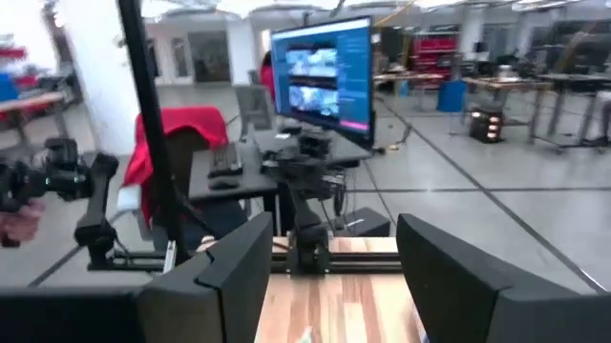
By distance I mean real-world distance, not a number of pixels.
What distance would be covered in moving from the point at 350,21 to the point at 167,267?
96.5cm

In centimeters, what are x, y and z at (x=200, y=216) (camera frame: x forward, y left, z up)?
(82.4, 28.2, -11.5)

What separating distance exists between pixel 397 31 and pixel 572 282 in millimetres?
4732

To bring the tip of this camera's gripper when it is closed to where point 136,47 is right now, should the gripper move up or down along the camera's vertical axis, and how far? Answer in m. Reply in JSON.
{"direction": "up", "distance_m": 0.292}

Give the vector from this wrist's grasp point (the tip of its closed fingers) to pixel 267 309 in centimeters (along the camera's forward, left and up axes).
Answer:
(64.8, 10.4, -31.4)

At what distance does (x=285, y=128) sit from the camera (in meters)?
1.716

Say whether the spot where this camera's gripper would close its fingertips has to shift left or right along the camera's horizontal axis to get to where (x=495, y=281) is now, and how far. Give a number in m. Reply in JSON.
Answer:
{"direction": "right", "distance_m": 0.028}

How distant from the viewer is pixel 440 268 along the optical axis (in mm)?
78

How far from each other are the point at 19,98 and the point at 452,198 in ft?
15.161

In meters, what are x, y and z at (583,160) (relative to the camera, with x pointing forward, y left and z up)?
(3.937, -3.539, 0.164)

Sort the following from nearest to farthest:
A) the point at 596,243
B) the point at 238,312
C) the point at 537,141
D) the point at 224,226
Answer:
the point at 238,312, the point at 224,226, the point at 596,243, the point at 537,141

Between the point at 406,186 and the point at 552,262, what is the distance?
1.460 metres

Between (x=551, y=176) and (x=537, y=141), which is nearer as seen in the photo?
(x=551, y=176)

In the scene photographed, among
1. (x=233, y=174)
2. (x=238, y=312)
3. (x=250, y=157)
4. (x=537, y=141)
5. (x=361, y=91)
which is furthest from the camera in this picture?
(x=537, y=141)

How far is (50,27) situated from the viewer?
12.492ft

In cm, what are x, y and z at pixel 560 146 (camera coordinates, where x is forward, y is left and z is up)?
(432.8, -357.1, 38.1)

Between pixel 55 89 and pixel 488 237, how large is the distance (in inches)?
195.11

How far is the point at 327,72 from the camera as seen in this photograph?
124.4 cm

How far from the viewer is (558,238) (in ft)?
8.119

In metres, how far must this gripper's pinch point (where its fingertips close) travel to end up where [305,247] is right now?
0.775

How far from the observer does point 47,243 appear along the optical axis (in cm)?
274.7

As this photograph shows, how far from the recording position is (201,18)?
492.0cm

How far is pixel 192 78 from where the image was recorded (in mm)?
5190

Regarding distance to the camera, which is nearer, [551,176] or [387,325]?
[387,325]

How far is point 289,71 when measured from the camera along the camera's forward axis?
1.475 m

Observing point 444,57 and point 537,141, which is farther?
point 444,57

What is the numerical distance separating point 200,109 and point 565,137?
16.905 feet
